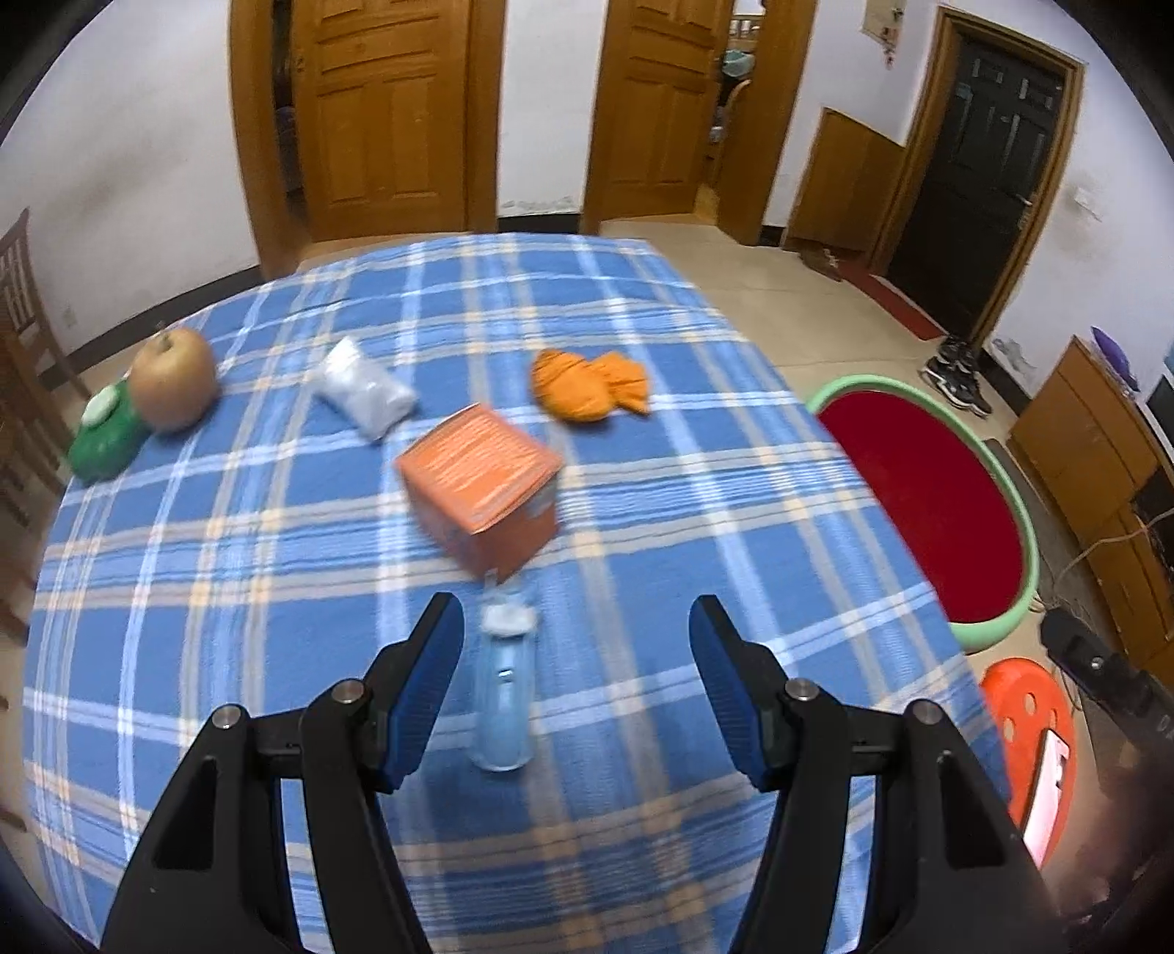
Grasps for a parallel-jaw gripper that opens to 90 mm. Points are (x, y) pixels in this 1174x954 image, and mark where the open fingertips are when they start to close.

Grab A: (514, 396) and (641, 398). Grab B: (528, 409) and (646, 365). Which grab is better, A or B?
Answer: B

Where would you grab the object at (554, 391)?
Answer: [[520, 406], [660, 375]]

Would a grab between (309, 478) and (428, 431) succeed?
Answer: No

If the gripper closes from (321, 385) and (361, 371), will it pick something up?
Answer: No

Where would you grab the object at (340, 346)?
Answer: [[324, 424], [395, 372]]

